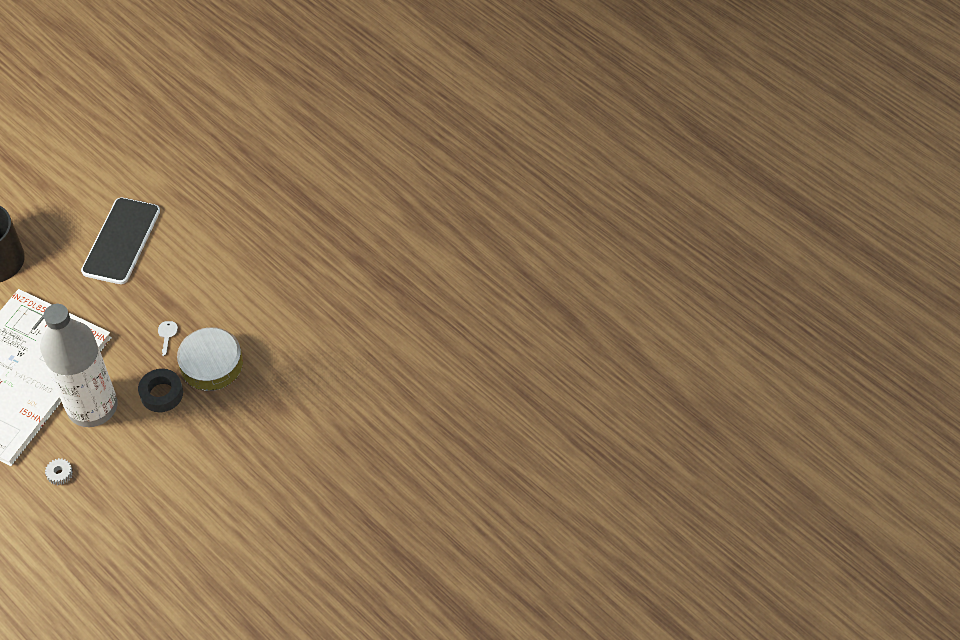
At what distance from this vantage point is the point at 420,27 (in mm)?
2543

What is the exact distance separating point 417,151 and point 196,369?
0.50m

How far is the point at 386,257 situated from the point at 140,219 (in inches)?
14.25

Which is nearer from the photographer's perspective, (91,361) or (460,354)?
(91,361)

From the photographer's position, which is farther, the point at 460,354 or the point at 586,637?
the point at 460,354

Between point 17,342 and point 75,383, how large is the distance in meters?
0.20

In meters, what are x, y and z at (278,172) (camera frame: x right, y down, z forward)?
(-0.298, -0.218, 2.381)

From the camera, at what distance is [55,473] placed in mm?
2090

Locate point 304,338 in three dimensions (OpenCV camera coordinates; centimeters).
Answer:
(-24.2, 2.5, 221.8)

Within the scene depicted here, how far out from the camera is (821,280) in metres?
2.27

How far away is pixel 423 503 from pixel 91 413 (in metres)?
0.45

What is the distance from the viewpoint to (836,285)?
2.27 meters

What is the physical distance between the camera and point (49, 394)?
215.4cm

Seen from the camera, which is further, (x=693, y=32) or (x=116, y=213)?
(x=693, y=32)

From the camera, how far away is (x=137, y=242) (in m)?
2.30

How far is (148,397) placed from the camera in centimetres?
214.4

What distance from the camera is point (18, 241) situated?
2.27 meters
